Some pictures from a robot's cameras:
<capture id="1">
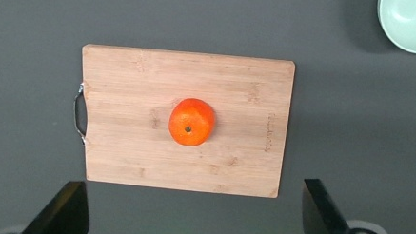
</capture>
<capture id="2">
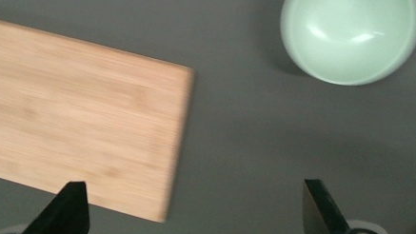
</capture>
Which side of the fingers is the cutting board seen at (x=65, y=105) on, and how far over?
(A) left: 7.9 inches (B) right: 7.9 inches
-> (A) left: 7.9 inches
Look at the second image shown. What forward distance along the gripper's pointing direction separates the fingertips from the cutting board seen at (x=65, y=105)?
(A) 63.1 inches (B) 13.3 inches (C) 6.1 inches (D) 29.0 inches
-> (B) 13.3 inches
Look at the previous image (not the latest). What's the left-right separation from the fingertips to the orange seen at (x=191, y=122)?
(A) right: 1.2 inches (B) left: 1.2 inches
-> (B) left: 1.2 inches
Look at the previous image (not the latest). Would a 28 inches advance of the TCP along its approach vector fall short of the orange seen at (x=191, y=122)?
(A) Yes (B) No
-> (B) No
